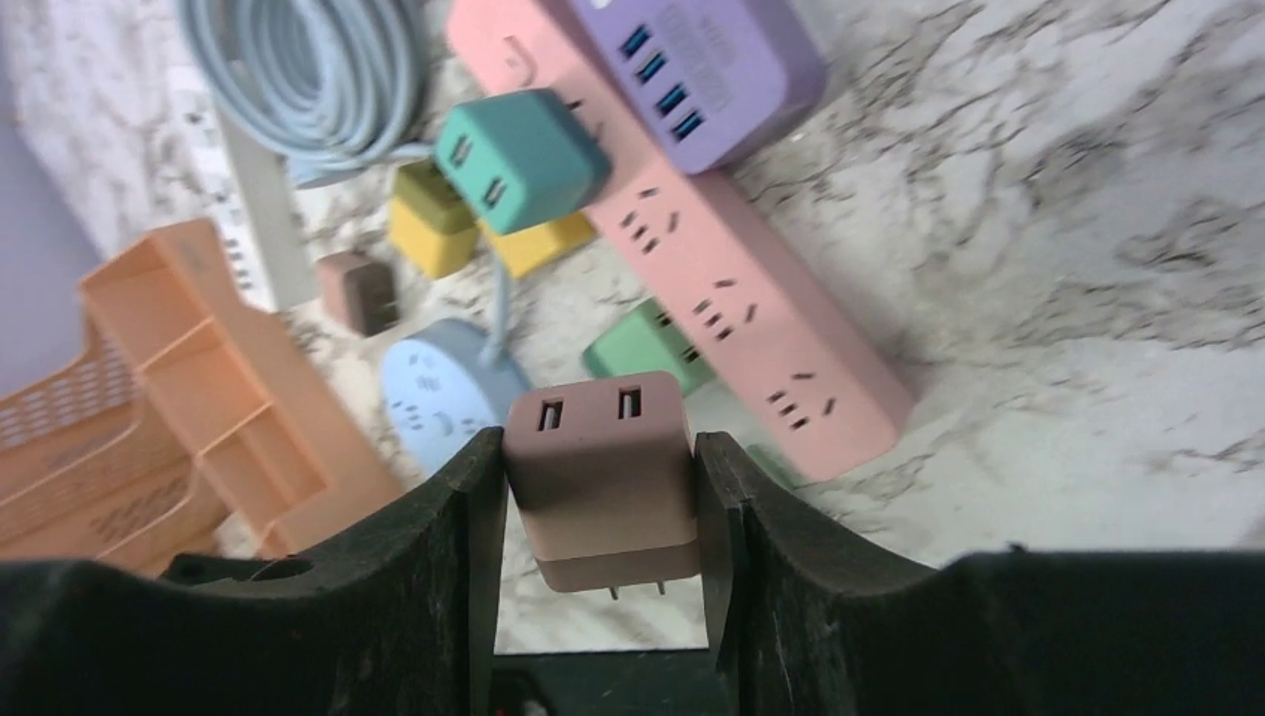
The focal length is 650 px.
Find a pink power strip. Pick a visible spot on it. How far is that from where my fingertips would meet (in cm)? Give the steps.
Where the fingertips would meet: at (607, 442), depth ~ 14.9 cm
Pink power strip: at (752, 309), depth ~ 22.3 cm
Forward = object depth - fingertip depth = 22.3 - 14.9 = 7.4 cm
Right of the fingertips ~ 4.7 cm
Down from the fingertips ~ -3.7 cm
Distance = sqrt(forward**2 + right**2 + down**2) = sqrt(7.4**2 + 4.7**2 + (-3.7)**2) = 9.5 cm
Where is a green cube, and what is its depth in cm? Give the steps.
Location: (519, 160)
Edges: (474, 101), (565, 215)
Span in pixels = sqrt((565 - 474)**2 + (215 - 101)**2) = 146 px
Real span ~ 4.6 cm
Depth = focal length * real span / span in pixels = 650 * 4.6 / 146 = 20.5 cm
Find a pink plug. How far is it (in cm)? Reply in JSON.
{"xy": [598, 461], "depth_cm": 13.3}
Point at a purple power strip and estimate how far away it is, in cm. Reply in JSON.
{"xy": [718, 67], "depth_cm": 19.3}
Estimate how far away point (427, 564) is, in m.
0.081
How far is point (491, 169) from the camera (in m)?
0.203
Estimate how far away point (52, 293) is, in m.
0.707
